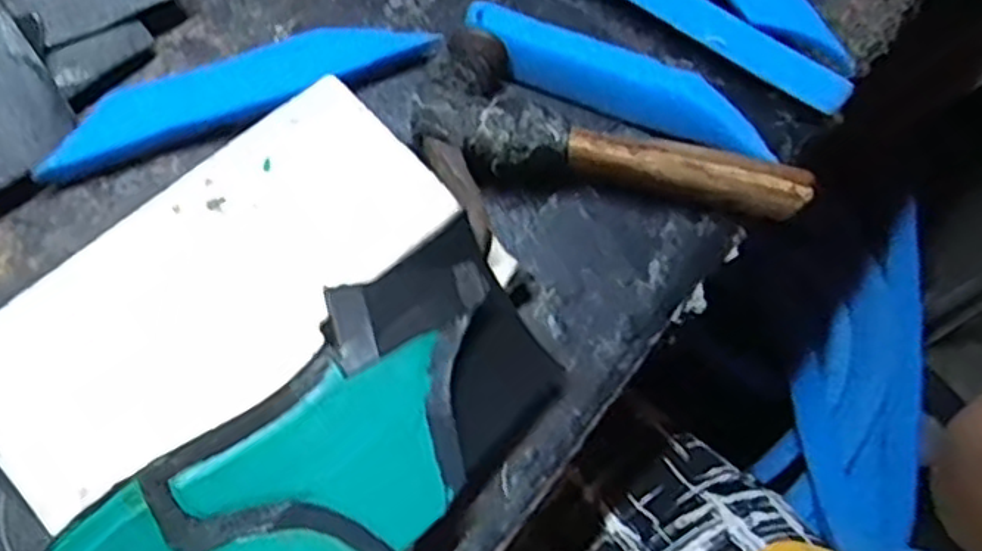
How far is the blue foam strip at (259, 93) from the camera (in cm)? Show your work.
Edge pixels: (33, 172), (439, 36)
Actual size ≈ 21.2 cm
Apparent size = √((439 - 33)² + (172 - 36)²) = 428 px
Focal length ≈ 820 px
Distance from the camera = focal length · actual size / apparent size = 820 · 21.2 / 428 = 40.6 cm
